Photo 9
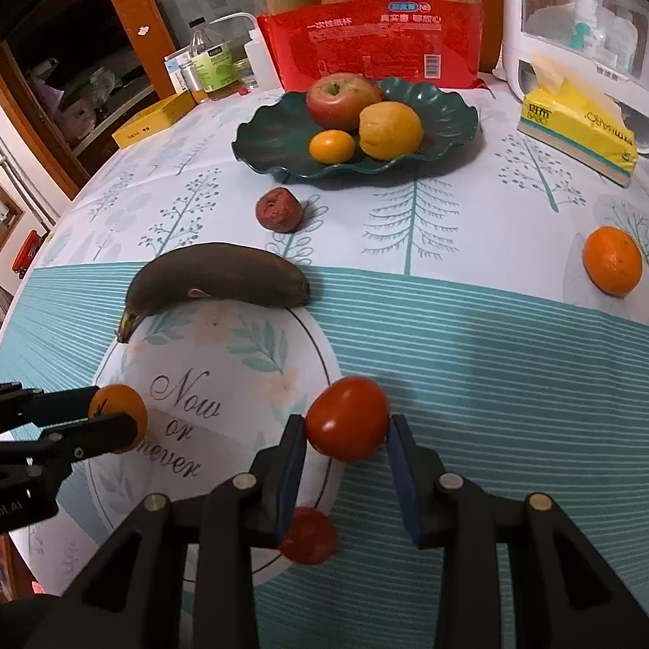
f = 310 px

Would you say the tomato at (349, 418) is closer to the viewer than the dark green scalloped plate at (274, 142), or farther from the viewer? closer
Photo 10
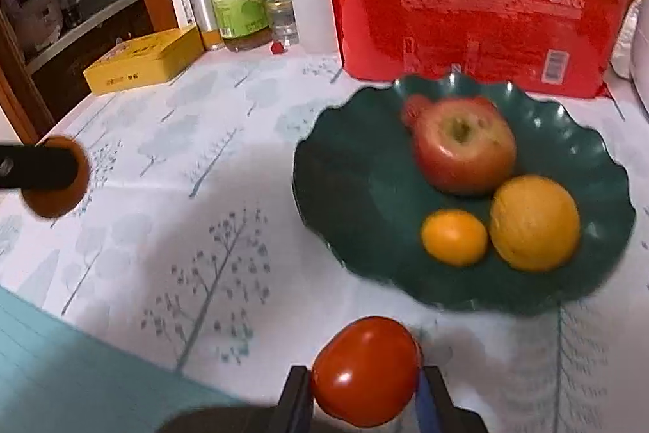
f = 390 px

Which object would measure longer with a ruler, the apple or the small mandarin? the apple
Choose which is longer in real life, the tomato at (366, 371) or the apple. the apple
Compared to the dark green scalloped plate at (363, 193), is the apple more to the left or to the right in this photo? right
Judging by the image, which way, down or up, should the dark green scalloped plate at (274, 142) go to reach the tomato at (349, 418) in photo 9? down
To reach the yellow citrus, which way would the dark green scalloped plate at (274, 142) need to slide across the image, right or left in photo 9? right
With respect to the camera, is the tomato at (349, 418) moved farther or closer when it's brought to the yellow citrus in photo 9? farther
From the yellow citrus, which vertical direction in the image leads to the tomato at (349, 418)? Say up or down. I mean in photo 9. down
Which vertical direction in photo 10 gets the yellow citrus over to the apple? up
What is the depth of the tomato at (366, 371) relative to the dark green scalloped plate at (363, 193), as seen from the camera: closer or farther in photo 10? closer
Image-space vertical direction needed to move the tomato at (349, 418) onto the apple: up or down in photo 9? up
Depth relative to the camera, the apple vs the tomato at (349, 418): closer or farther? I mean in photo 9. farther
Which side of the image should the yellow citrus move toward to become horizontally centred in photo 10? left
